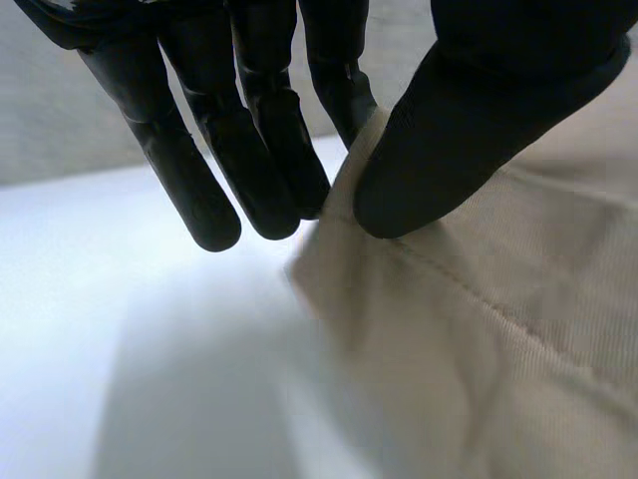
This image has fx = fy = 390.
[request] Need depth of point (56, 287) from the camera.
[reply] Around 31.8 centimeters
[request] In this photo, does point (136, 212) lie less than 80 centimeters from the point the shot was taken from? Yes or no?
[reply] Yes
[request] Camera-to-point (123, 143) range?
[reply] Around 57.0 centimeters
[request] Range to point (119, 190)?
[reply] Around 50.1 centimeters
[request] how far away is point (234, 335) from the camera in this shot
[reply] Around 26.3 centimeters
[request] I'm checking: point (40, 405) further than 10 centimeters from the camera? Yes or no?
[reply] Yes
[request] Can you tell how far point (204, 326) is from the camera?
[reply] Around 27.1 centimeters
